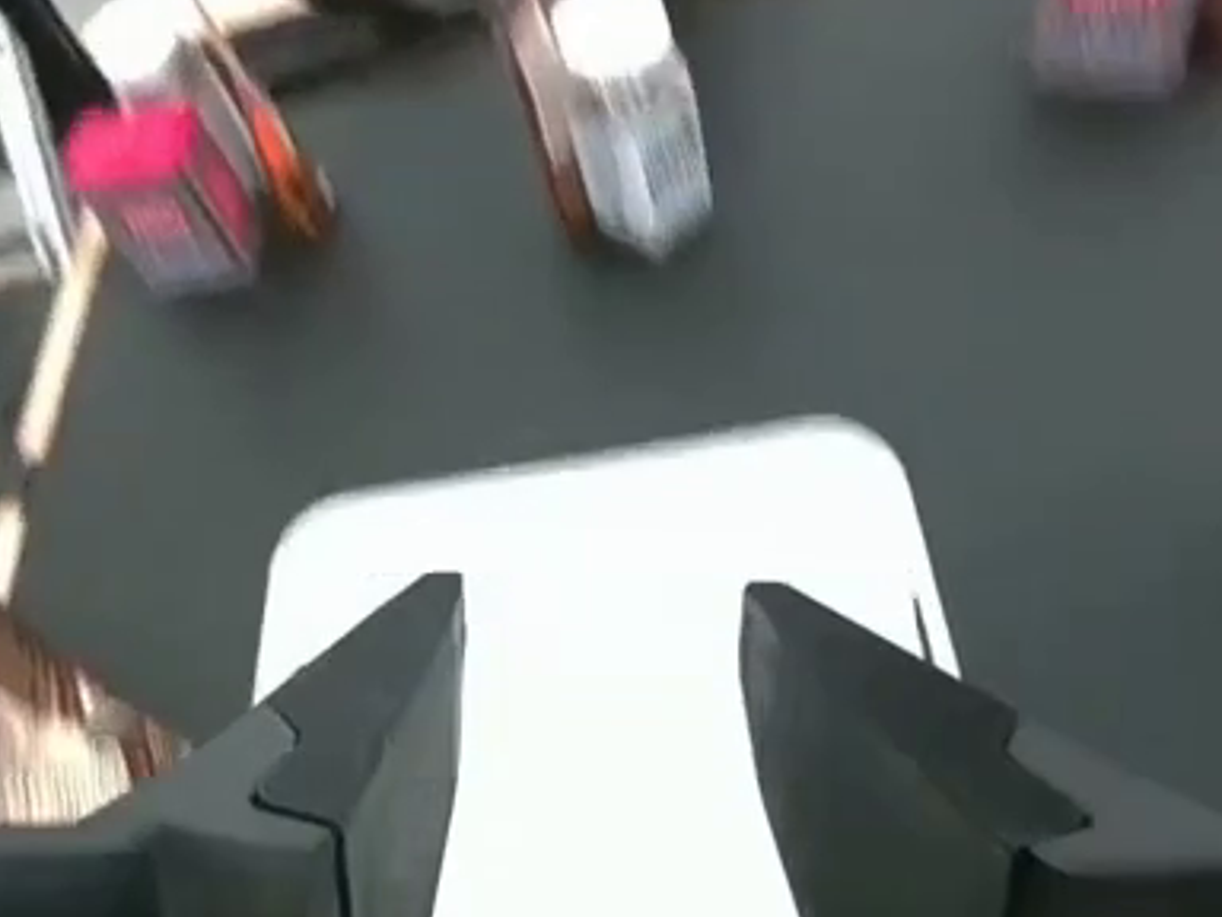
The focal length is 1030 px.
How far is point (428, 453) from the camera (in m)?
0.448
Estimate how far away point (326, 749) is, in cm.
6.7
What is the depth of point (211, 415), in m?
0.498
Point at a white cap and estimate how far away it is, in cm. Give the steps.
Location: (612, 30)
Edges: (555, 38), (663, 11)
Size in pixels = sqrt((663 - 555)**2 + (38 - 11)**2) = 111 px
Real size ~ 4.4 cm
Distance from the camera = focal length * real size / size in pixels = 1030 * 4.4 / 111 = 40.8 cm
